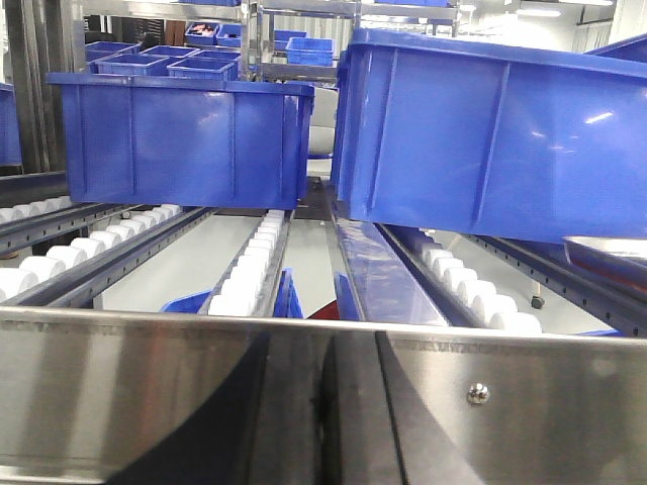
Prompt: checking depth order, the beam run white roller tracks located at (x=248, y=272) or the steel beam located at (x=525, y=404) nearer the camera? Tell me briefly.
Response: Pretty sure it's the steel beam.

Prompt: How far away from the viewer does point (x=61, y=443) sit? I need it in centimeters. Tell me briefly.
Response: About 18.6 cm.

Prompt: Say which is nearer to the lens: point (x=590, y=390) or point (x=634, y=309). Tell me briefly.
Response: Point (x=590, y=390), by the look of it.

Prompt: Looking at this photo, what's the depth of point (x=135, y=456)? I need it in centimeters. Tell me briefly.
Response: I'd say 18.3 cm.

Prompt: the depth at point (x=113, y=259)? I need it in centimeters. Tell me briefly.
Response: I'd say 42.9 cm.

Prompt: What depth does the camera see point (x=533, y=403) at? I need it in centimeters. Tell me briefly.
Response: Somewhere near 19.5 cm.

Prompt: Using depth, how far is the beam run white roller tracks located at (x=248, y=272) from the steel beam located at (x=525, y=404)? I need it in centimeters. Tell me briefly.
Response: It comes to 22.1 cm.

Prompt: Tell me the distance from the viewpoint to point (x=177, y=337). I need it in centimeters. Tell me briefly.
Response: 17.9 cm from the camera.

